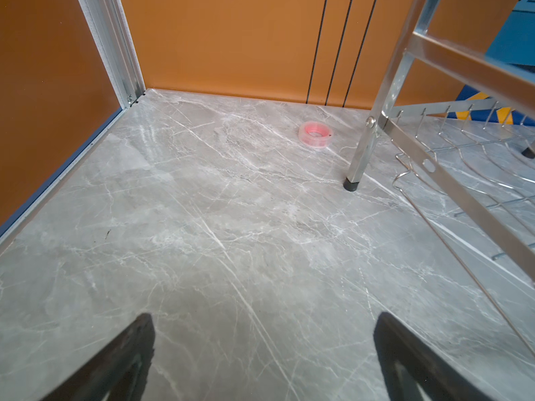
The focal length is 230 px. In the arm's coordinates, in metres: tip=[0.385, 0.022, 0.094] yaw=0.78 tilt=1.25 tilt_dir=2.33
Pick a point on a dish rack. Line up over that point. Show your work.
Dish rack: pixel (509, 178)
Where the gripper would land: (255, 370)
Error right in the image ≈ 0.336 m
Error up in the image ≈ 0.198 m
Image right, in the arm's axes = (cos(yaw), sin(yaw)) = (cos(0.78), sin(0.78)) = (0.711, 0.703)
Image up, in the arm's axes = (-sin(yaw), cos(yaw)) = (-0.703, 0.711)
Move = error right · image right + error up · image up = 0.336 · (0.711, 0.703) + 0.198 · (-0.703, 0.711) = (0.100, 0.377) m
New position = tip + move = (0.385, 0.022) + (0.100, 0.377) = (0.485, 0.399) m
Length of the move = √(0.100² + 0.377²) = 0.390 m
Lined up before the move (within 0.02 m)? 0.390 ≥ 0.02, so no
